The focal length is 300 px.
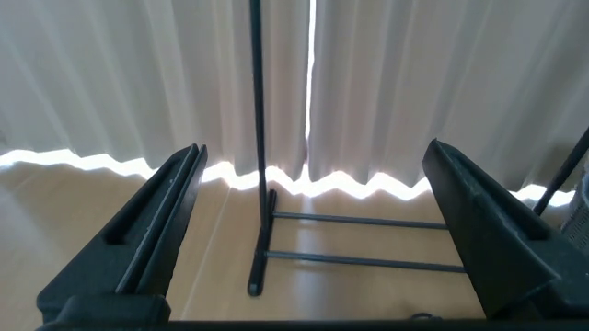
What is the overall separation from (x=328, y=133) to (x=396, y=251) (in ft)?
1.321

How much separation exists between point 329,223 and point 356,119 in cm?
32.9

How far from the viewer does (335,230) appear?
0.873 m

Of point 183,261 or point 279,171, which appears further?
point 279,171

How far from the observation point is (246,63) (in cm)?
83.1

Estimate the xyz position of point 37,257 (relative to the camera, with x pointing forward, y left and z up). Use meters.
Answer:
(0.776, 0.673, -0.244)

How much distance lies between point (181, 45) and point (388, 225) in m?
0.796

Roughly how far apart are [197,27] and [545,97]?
98.2 centimetres

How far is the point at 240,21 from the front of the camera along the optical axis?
76.5 cm

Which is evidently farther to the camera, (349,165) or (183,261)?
(349,165)

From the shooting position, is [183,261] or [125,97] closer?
[183,261]

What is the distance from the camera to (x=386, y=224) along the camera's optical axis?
0.889 metres

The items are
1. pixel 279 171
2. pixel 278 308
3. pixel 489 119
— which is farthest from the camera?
pixel 279 171

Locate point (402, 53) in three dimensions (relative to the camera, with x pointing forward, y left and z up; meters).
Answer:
(0.798, -0.298, 0.302)

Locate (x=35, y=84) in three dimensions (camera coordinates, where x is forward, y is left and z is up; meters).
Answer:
(0.983, 0.858, 0.273)

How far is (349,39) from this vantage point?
79.2cm

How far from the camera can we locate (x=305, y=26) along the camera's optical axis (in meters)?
0.767

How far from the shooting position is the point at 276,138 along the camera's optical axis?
1004mm

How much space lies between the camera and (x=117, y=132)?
3.445 feet

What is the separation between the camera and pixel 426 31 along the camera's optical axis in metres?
0.759

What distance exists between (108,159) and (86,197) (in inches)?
8.11

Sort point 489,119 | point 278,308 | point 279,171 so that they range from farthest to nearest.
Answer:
point 279,171, point 489,119, point 278,308

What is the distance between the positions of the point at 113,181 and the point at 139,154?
0.136m
